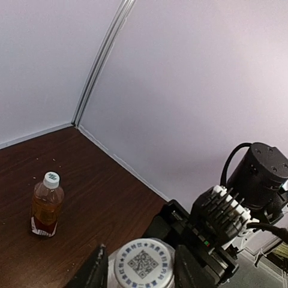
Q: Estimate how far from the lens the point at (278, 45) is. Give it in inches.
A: Its depth is about 19.4 in.
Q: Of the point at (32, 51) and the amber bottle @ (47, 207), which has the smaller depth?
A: The amber bottle @ (47, 207) is in front.
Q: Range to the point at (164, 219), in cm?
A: Maybe 19.4 cm.
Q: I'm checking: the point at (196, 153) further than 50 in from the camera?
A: no
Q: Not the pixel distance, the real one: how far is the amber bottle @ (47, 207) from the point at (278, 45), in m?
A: The distance is about 0.769 m.
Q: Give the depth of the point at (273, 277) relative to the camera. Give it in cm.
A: 62.3 cm, roughly.
